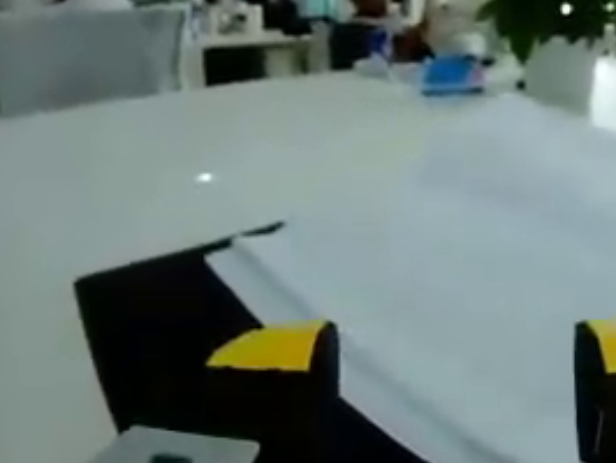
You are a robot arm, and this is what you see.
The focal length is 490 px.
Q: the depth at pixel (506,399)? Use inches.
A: It's about 8.1 inches away.
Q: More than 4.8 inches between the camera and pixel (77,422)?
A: Yes
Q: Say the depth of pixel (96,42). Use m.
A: The depth is 1.104 meters.
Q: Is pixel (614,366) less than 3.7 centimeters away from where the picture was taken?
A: No
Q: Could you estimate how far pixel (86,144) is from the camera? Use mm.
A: Depth: 673 millimeters.
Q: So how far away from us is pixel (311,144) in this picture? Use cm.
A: Somewhere near 62.9 centimeters.
